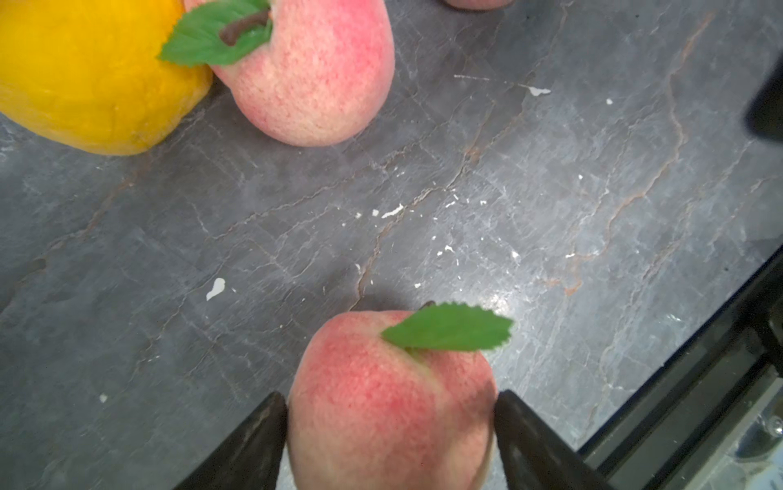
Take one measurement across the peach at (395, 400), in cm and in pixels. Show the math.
Physical size: about 6.8 cm
Endpoints: (288, 400), (495, 400)
Apparent size = 495 - 288 = 207 px
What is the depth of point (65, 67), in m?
0.084
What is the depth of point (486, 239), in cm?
16.6
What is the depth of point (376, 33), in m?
0.098
